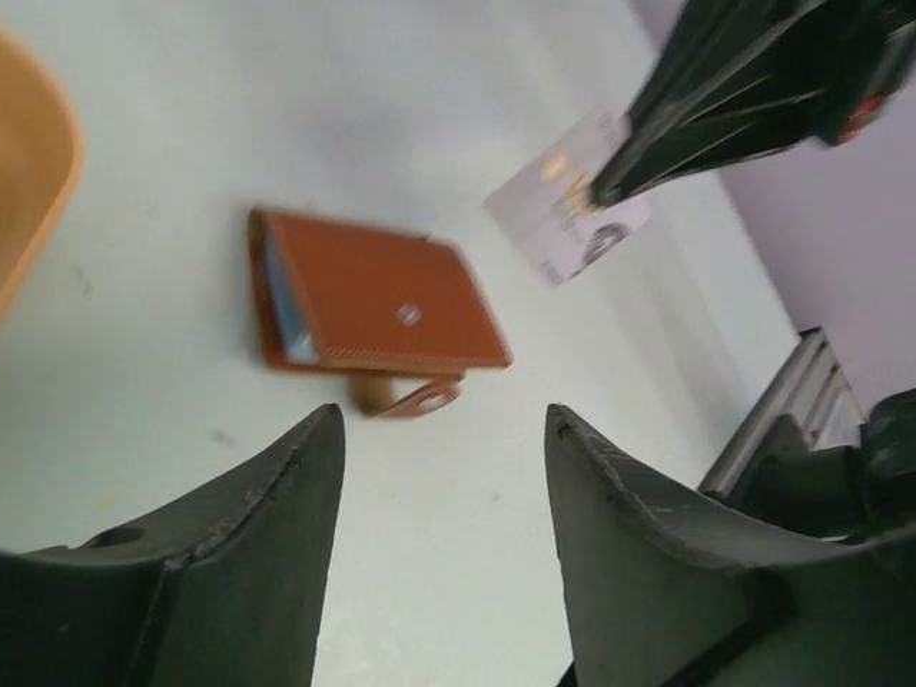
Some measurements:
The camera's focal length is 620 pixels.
Q: Keeping the reddish-brown leather-like folding card holder @ (372, 311) where it is, which way must the white card be moved to reach it, right or left?
A: left
Q: Does the width of the reddish-brown leather-like folding card holder @ (372, 311) exceed 200 mm? Answer yes or no.
A: no
